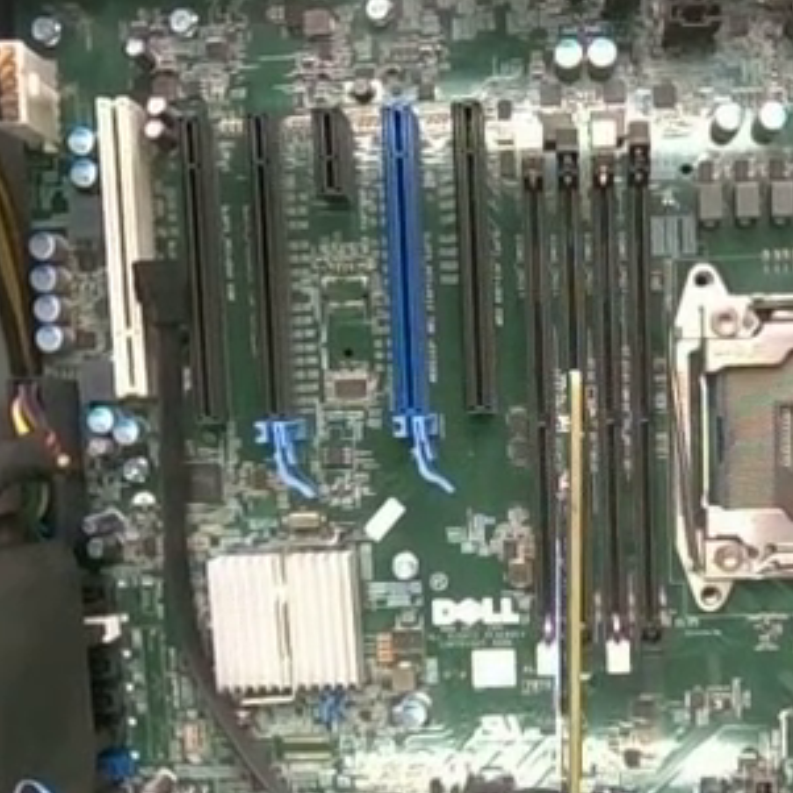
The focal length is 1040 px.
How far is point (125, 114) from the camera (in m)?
0.30
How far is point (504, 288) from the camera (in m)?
0.31
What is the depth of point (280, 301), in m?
0.31
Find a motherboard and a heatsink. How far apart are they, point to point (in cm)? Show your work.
Motherboard: at (649, 277), depth ~ 30.7 cm
Heatsink: at (280, 601), depth ~ 31.5 cm
Gap across the image ~ 14.7 cm
Depth gap = 31.5 - 30.7 = 0.8 cm
Straight-line distance = sqrt(gap across the image**2 + depth gap**2) = sqrt(14.7**2 + 0.8**2) = 14.7 cm
